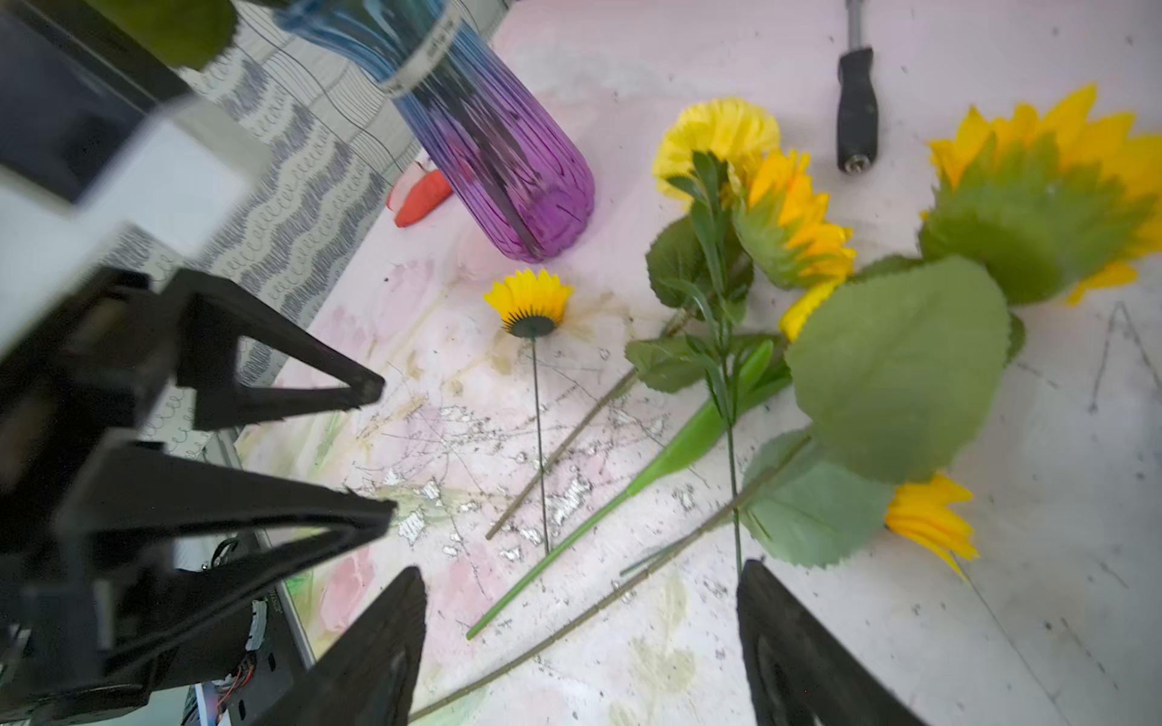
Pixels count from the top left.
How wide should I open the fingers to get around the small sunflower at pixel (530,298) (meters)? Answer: The estimated width of the small sunflower at pixel (530,298) is 0.052 m.
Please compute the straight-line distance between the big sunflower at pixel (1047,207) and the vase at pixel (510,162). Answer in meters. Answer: As the crow flies, the big sunflower at pixel (1047,207) to the vase at pixel (510,162) is 0.271 m.
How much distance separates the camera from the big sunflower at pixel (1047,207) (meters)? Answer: The depth at the big sunflower at pixel (1047,207) is 0.151 m.
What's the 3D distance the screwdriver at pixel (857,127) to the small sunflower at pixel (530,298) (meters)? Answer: The small sunflower at pixel (530,298) lies at a distance from the screwdriver at pixel (857,127) of about 0.232 m.
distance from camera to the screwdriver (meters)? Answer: Seen from the camera, the screwdriver lies at a depth of 0.248 m.
